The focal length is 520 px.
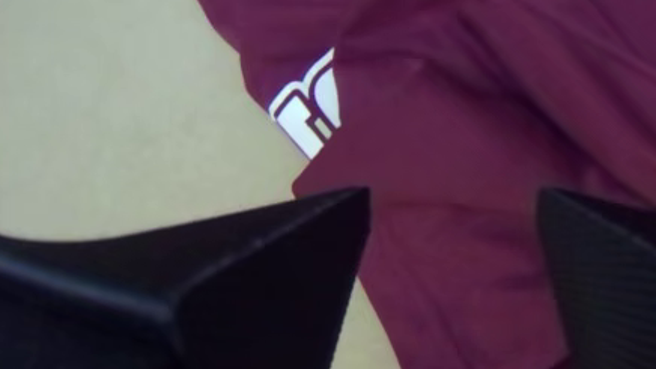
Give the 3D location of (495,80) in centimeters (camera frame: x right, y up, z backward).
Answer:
(5.9, 3.6, -17.2)

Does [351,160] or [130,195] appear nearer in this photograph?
[351,160]

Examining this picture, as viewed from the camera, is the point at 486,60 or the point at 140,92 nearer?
the point at 486,60

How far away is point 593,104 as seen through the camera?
0.487ft

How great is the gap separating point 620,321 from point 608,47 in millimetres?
119

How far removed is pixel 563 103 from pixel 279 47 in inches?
4.56

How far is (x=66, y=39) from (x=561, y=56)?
0.866 ft

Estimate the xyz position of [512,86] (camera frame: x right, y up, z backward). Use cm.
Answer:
(6.3, 3.3, -16.8)

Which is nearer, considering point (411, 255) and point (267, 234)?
point (267, 234)

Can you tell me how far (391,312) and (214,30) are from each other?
0.147 m

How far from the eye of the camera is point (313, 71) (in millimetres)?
205

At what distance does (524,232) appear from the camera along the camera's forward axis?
0.520 feet

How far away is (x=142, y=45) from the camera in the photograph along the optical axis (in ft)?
0.817

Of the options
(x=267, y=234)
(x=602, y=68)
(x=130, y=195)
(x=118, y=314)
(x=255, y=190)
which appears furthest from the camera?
(x=130, y=195)

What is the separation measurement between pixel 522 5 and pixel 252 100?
0.410 feet

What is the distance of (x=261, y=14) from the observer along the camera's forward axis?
0.694 ft

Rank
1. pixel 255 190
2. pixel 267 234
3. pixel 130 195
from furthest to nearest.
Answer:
pixel 130 195, pixel 255 190, pixel 267 234

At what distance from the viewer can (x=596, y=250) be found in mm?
71

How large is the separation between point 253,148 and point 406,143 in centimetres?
8.7

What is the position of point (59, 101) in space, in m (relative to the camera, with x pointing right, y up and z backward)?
(-0.161, 0.038, -0.275)

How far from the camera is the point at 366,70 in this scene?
0.188 meters

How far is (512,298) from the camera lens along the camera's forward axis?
0.535ft

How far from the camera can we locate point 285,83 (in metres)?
0.210
